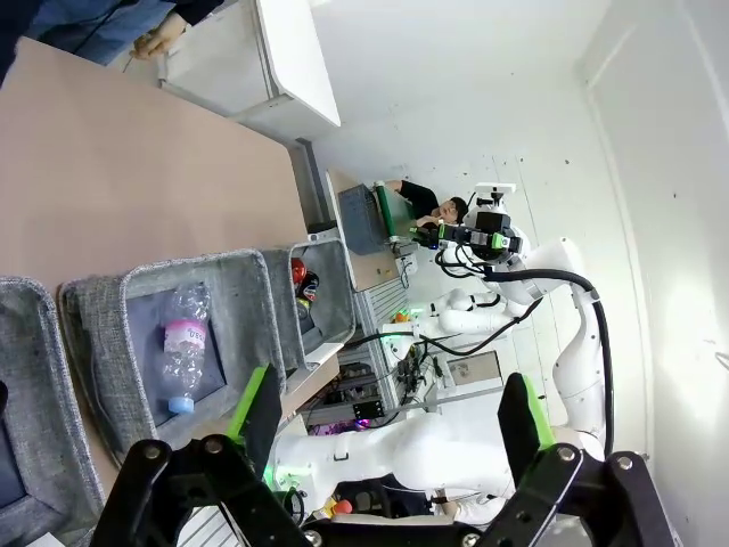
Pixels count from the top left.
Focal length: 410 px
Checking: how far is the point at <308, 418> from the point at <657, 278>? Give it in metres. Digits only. 2.51
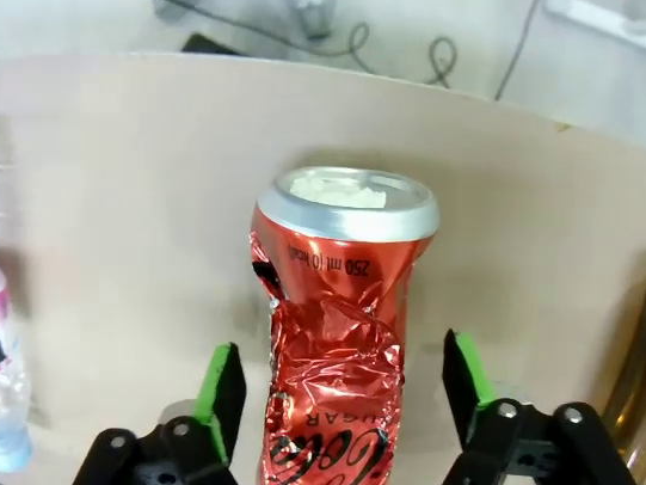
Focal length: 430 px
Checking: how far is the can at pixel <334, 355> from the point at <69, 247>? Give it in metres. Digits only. 0.11
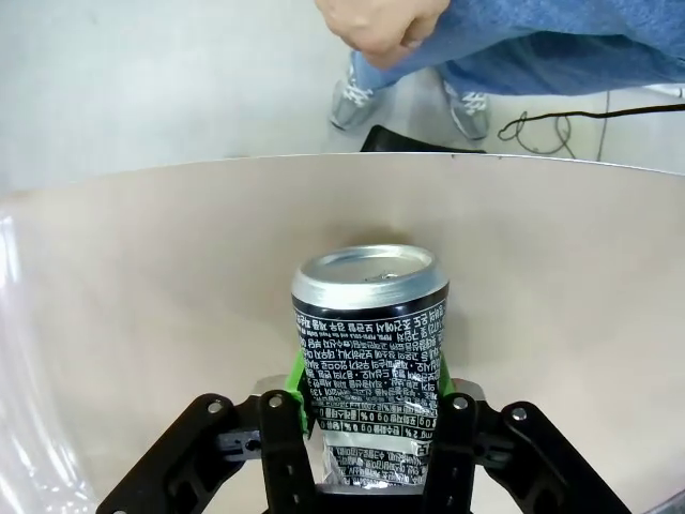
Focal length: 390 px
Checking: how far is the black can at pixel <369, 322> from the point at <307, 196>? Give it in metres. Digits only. 0.06
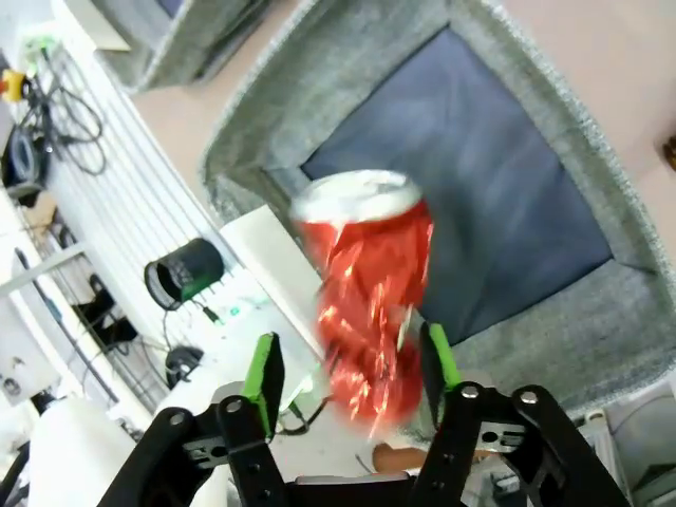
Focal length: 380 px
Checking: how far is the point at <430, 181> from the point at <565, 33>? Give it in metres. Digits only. 0.15
